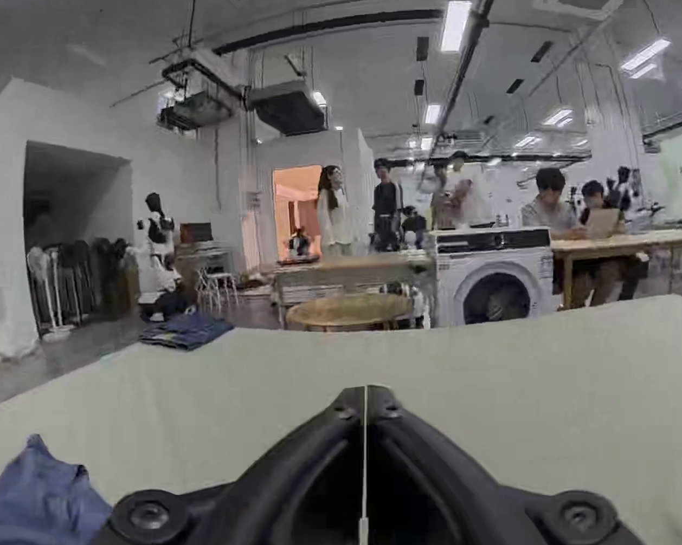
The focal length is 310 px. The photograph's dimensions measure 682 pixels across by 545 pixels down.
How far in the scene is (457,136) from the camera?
752.4 cm

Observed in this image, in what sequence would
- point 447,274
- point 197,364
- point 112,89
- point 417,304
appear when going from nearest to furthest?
point 197,364, point 447,274, point 417,304, point 112,89

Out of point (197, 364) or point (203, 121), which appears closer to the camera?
point (197, 364)

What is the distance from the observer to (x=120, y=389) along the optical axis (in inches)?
21.95

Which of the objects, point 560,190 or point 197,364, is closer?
point 197,364

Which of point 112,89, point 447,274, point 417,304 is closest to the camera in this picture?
point 447,274

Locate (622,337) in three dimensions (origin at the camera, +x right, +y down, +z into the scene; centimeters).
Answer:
(71.6, 18.4, 56.2)

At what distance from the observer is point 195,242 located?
508.7 cm

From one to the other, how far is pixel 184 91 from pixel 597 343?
6307 millimetres

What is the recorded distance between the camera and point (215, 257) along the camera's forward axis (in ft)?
17.233

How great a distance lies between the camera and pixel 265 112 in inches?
198.07

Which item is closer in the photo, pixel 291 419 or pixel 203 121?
pixel 291 419

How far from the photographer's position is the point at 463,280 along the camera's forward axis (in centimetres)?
134.4

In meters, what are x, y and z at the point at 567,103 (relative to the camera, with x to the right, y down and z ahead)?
(5.480, -4.061, 5.386)

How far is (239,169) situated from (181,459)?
6.288 m

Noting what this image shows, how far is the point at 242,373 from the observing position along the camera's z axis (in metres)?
0.684

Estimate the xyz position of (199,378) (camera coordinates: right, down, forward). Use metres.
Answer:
(-0.327, 0.248, 0.646)

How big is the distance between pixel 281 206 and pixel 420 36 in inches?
197.48

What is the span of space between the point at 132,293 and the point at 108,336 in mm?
1315

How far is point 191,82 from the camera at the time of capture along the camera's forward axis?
4505 mm

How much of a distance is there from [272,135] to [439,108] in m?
3.973

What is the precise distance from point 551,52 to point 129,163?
9.399 meters

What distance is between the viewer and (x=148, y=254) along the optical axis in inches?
128.19
